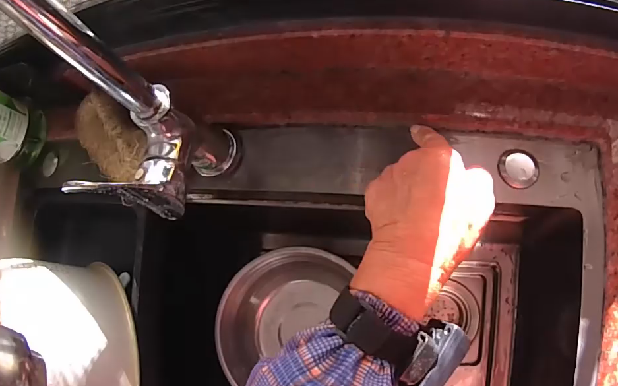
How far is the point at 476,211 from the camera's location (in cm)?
26.4

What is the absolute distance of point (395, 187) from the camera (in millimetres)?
281

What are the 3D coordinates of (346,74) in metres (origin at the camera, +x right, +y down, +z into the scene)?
(0.034, -0.115, 0.381)

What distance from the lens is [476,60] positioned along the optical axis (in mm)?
330

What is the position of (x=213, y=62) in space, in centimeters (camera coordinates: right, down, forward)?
(-9.9, -13.0, 38.6)

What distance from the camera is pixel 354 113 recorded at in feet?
1.22

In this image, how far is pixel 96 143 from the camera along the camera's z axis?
400mm

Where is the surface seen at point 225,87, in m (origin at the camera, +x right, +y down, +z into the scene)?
(-0.091, -0.112, 0.415)

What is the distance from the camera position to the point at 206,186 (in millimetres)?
412

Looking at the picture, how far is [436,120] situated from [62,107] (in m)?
0.56

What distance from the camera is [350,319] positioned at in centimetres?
24.4

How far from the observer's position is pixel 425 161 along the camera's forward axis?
0.28 meters

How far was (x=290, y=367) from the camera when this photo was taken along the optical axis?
22.8 cm

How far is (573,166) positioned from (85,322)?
51.3 cm

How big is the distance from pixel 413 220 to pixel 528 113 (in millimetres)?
177
